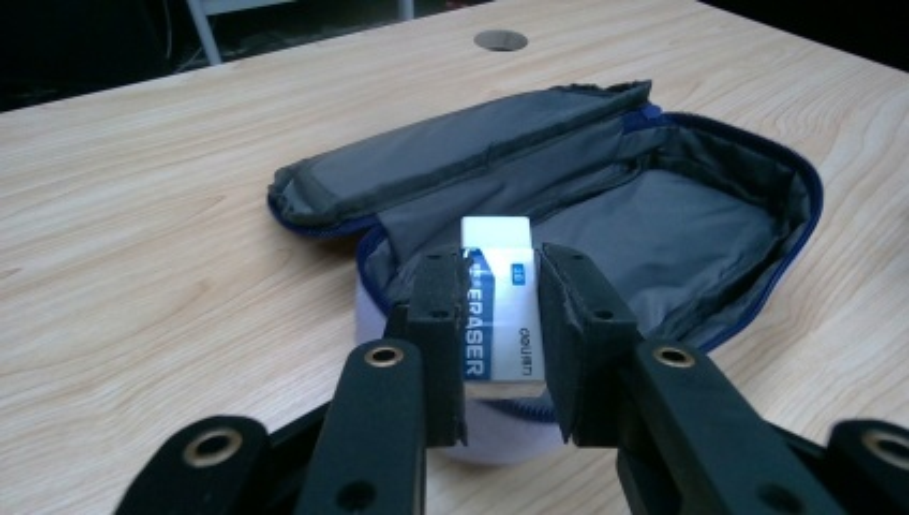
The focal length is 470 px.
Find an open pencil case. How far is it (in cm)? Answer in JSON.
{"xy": [663, 230], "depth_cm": 23.9}
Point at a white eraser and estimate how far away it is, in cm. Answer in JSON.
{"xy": [496, 307], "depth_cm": 11.2}
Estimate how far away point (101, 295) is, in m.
0.217
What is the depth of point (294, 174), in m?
0.257
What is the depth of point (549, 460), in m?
0.170
